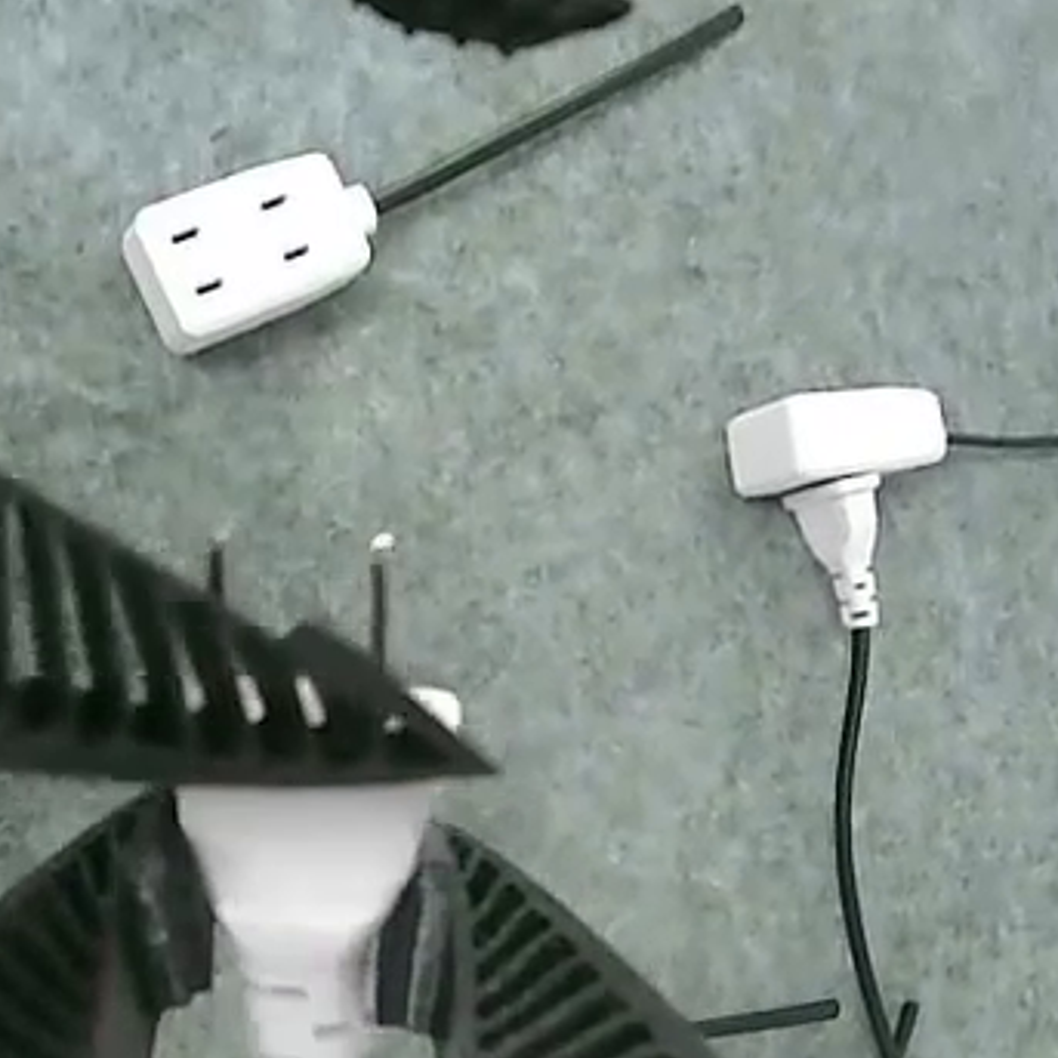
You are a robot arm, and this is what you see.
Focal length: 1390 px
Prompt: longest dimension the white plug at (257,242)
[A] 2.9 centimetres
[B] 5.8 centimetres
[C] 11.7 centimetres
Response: B

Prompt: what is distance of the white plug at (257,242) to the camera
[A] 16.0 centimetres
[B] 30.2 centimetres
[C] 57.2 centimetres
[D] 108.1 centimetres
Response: B

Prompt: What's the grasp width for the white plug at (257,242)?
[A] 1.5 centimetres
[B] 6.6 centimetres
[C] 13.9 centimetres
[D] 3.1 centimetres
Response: D

